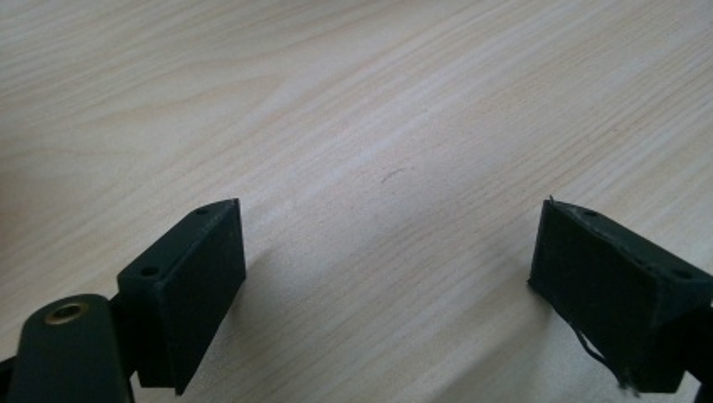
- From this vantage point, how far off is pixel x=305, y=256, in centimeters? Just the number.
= 10.7
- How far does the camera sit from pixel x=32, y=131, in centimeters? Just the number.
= 12.9
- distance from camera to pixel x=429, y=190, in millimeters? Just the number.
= 116
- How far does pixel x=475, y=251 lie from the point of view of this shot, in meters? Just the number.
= 0.107
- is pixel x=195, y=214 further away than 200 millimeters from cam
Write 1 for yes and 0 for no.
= 0
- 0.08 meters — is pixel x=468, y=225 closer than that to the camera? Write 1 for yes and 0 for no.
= 0
